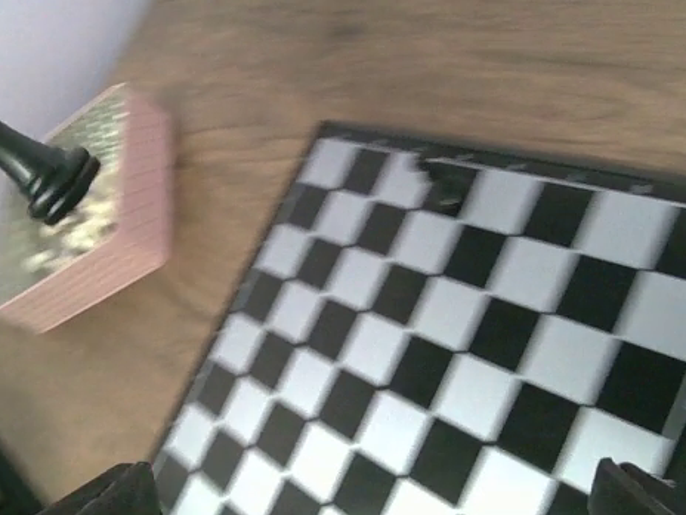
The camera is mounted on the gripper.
Operator: What's the depth of the pink tray near 86,216 in this frame? A rough figure will do.
Robot: 54 cm
Operator: Estimate, in the real 3D scene, the distance from the spot at pixel 305,512 to the pink tray near 86,216. A rough figure will do.
Robot: 38 cm
Operator: What's the range from the camera to the spot at pixel 305,512? A rough figure will do.
Robot: 29 cm
Operator: distance between the spot at pixel 654,450 and the spot at pixel 198,401? A rough figure will do.
Robot: 26 cm
Operator: Along the camera's depth axis, how much farther is the spot at pixel 407,52 than the spot at pixel 654,450? A rough figure will do.
Robot: 19 cm
Operator: Tell me if the spot at pixel 445,358 is beyond 60 cm from the camera. Yes or no?
Robot: No
Operator: Estimate depth: the spot at pixel 291,173. A rough figure will do.
Robot: 40 cm
Operator: Which is nearer in depth, the spot at pixel 142,144 or the spot at pixel 198,401?
Robot: The spot at pixel 198,401
